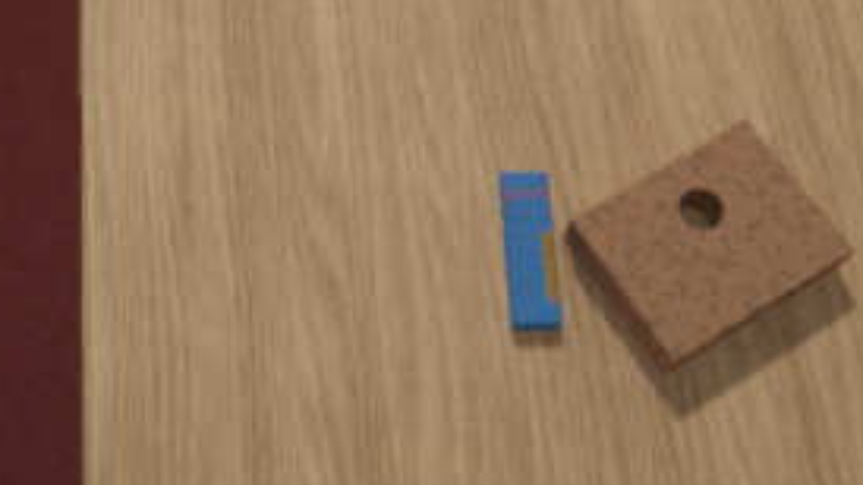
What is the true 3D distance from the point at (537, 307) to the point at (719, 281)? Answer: 2.3 inches.
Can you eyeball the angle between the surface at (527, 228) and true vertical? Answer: 90 degrees.
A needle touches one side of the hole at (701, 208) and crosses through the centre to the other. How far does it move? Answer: 0.6 inches.
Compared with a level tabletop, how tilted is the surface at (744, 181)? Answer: 0 degrees.
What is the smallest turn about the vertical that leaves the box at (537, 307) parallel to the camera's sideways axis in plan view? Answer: 87 degrees.
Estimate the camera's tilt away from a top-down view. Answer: 23 degrees.
